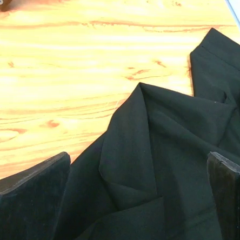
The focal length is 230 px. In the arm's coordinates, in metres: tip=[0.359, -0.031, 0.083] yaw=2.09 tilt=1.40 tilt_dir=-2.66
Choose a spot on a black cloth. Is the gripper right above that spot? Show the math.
Black cloth: at (180, 130)
Where the gripper would land: (129, 179)
Gap right in the picture: about 0.043 m
Gap up in the picture: about 0.048 m
Picture right, in the arm's axes = (cos(yaw), sin(yaw)) = (cos(2.09), sin(2.09)) = (-0.496, 0.868)
Picture up, in the arm's axes = (-sin(yaw), cos(yaw)) = (-0.868, -0.496)
Move = gap right * picture right + gap up * picture up = 0.043 * (-0.496, 0.868) + 0.048 * (-0.868, -0.496) = (-0.063, 0.014) m
Goal = tip + move = (0.359, -0.031) + (-0.063, 0.014) = (0.296, -0.017) m
Distance to move = sqrt((-0.063)^2 + 0.014^2) = 0.065 m
Lined up (within 0.02 m)? 0.065 >= 0.02, so no
